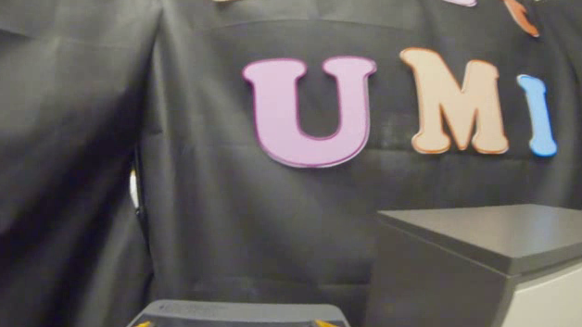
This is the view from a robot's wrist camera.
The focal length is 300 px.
the spot at pixel (x=373, y=81) observed depth:
0.674 m
the spot at pixel (x=416, y=11) distance from lens:
0.703 m
lens-to-spot at pixel (x=354, y=80) distance:
0.669 m
spatial distance the spot at pixel (x=354, y=80) to the spot at pixel (x=158, y=57):
0.460 m
the spot at pixel (x=360, y=283) z-depth:
0.628 m
the spot at pixel (x=109, y=257) depth from viewpoint:
0.526 m
